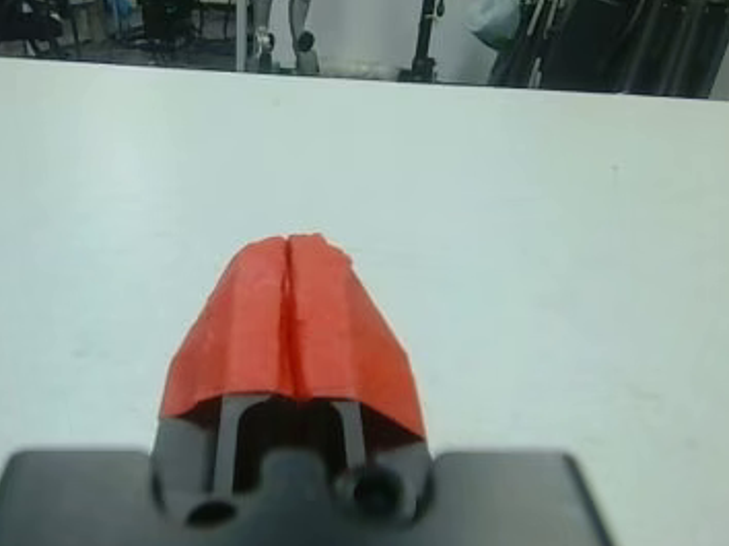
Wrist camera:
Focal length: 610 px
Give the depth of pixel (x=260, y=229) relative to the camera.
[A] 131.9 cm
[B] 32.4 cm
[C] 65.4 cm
[B] 32.4 cm

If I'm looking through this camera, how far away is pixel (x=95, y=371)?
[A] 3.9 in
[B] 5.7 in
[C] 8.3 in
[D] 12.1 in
[C] 8.3 in

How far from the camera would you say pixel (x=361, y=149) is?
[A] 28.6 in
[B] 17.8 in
[B] 17.8 in

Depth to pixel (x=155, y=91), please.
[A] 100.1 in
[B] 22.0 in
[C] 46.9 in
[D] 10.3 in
[B] 22.0 in

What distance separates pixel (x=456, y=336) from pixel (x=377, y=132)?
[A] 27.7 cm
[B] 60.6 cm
[A] 27.7 cm

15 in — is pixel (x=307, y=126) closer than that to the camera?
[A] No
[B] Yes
[A] No

